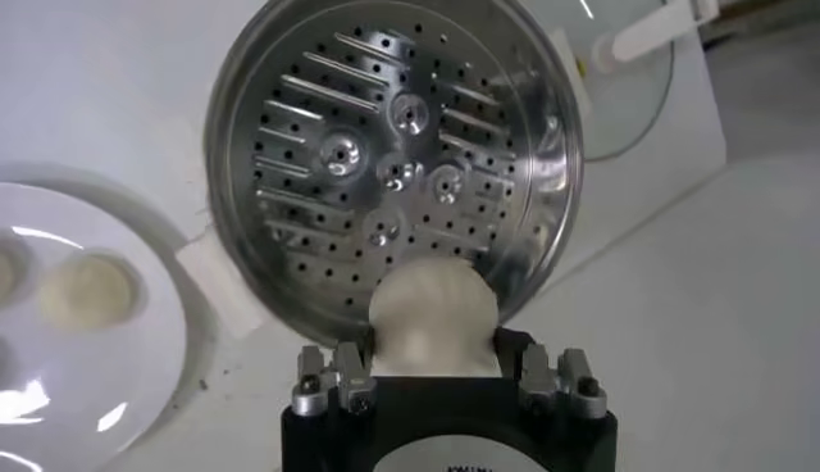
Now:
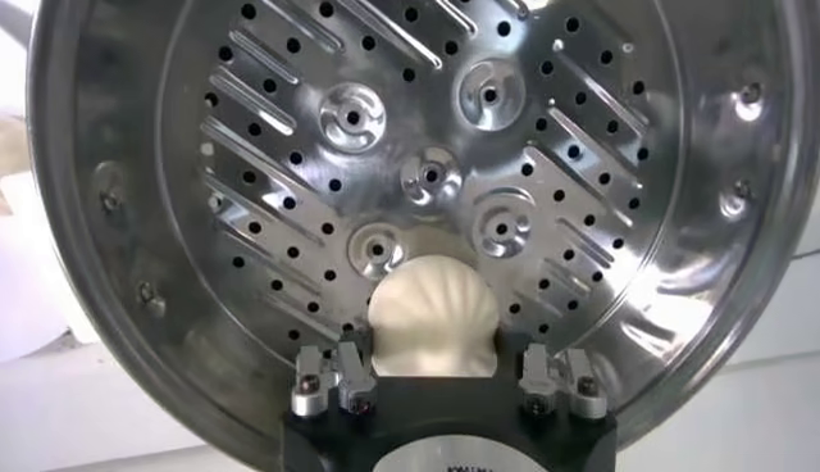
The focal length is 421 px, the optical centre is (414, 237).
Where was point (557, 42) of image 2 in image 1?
[433, 74]
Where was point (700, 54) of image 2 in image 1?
[504, 55]
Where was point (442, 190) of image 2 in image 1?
[404, 175]
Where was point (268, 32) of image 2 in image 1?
[279, 126]
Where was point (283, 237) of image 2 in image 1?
[324, 241]
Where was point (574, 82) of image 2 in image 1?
[450, 91]
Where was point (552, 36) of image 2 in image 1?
[429, 72]
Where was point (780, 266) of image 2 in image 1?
[579, 140]
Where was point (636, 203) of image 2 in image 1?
[510, 142]
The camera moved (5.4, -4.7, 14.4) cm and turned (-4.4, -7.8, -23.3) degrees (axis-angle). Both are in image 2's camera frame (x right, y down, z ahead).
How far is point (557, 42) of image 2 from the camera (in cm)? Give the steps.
Same point in image 1: (433, 74)
Lens distortion: small
Without the rotation = (433, 74) rotated by (4.4, 7.8, 23.3) degrees = (565, 66)
Disparity in y = 66 − 42 = 24 px
Pixels from centre = 66 − 237 = -171 px
Depth = (focal length × move down − pixels from centre × move ahead) ÷ disparity = (421 × (-4.7) − (-171) × 14.4) ÷ 24 = (-1978.7 − (-2462.4)) ÷ 24 = 483.7 ÷ 24 = 20.2 cm
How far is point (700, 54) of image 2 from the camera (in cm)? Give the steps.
Same point in image 1: (504, 55)
Lens distortion: small
Without the rotation = (504, 55) rotated by (4.4, 7.8, 23.3) degrees = (647, 73)
Disparity in x = 647 − 700 = -53 px
Pixels from centre = 647 − 414 = 233 px
Depth = (focal length × move right − pixels from centre × move ahead) ÷ disparity = (421 × 5.4 − 233 × 14.4) ÷ (-53) = (2273.4 − 3355.2) ÷ (-53) = -1081.8 ÷ (-53) = 20.4 cm
